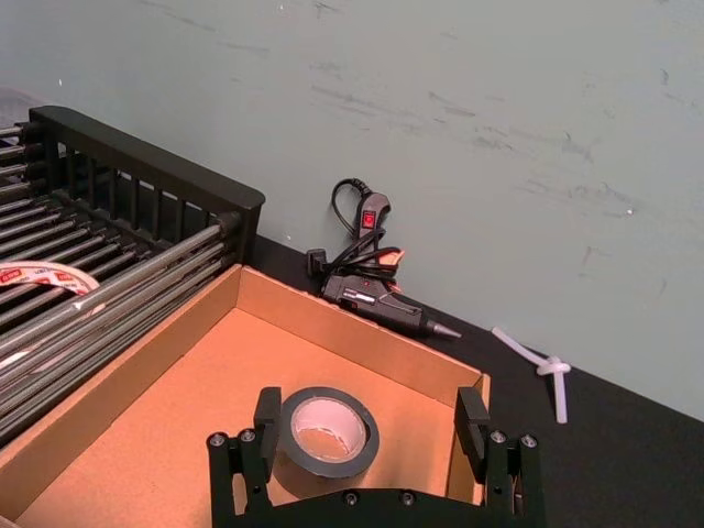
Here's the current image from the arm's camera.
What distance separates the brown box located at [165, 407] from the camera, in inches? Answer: 10 inches
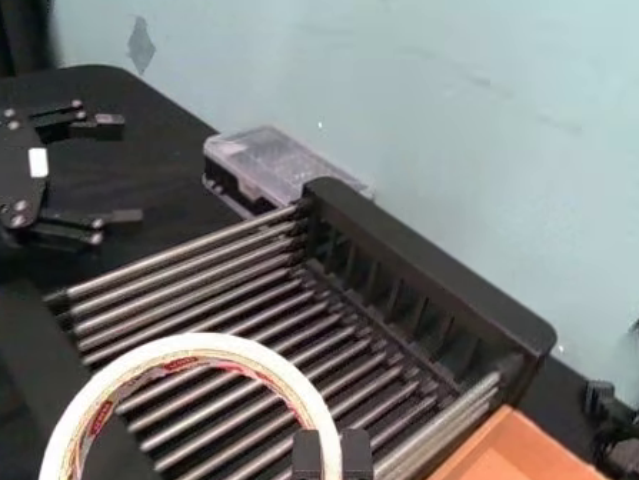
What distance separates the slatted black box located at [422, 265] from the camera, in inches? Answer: 15 inches
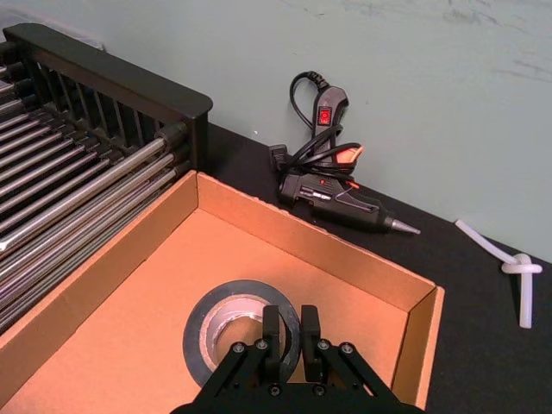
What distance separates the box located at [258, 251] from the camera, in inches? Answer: 11 inches
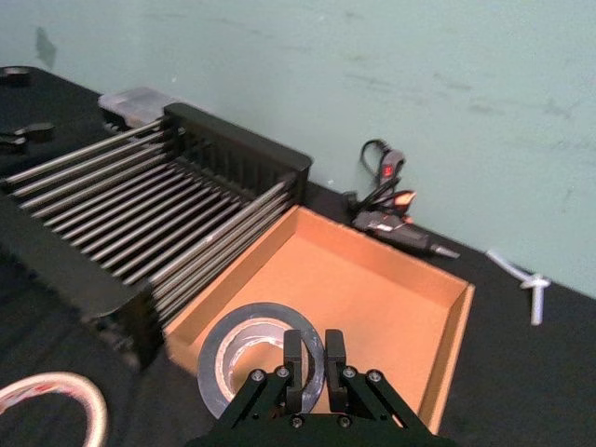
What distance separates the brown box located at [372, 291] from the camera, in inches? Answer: 15 inches
